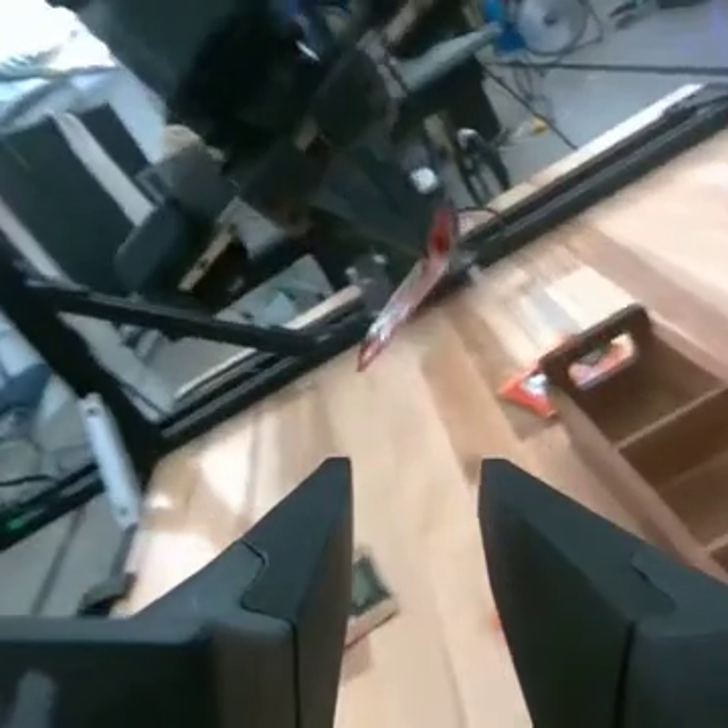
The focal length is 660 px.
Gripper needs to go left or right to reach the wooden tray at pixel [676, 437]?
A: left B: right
B
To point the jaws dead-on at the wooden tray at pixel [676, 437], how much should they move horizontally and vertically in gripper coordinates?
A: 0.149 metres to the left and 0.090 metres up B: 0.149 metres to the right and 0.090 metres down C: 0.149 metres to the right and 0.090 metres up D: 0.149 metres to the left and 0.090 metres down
B
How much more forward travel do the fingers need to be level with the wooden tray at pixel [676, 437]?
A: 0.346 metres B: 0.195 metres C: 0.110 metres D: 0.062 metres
B
